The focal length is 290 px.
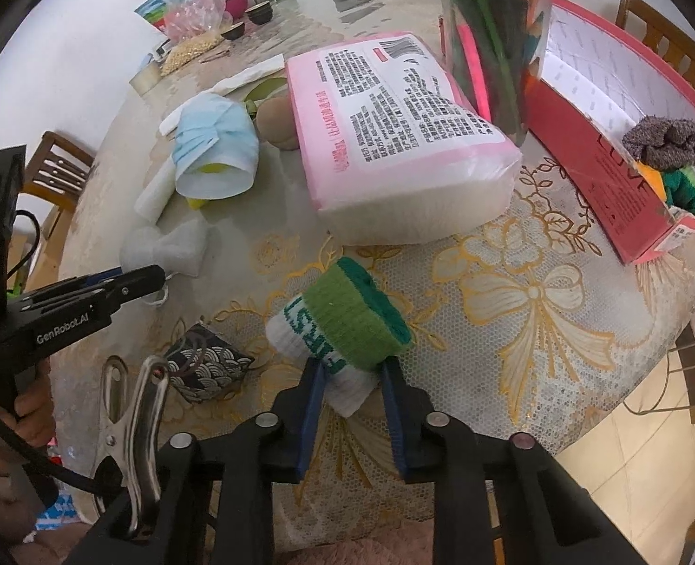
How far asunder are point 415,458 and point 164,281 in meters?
0.193

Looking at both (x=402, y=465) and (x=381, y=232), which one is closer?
(x=402, y=465)

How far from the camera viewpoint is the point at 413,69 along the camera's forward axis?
0.115 m

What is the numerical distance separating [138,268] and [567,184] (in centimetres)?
29.6

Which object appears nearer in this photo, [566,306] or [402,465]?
[402,465]

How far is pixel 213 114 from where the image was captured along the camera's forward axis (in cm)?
17.3

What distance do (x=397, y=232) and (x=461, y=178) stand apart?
0.040 meters

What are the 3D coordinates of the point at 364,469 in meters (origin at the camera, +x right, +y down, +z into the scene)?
(0.008, 0.089, 0.115)

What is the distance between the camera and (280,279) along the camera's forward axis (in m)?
0.162

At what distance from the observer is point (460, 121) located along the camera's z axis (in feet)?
0.333

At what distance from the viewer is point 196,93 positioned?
1.082 ft

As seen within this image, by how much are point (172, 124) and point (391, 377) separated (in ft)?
1.321

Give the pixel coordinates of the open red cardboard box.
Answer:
(633,199)

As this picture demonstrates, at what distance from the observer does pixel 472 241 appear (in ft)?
0.468

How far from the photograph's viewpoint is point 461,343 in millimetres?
126

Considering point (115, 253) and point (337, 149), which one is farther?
point (115, 253)

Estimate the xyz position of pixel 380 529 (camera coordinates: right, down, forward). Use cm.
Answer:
(1.5, 12.1, 10.0)

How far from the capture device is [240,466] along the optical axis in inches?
2.24

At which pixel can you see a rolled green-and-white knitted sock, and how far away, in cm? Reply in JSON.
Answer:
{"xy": [340, 336], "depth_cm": 10.9}
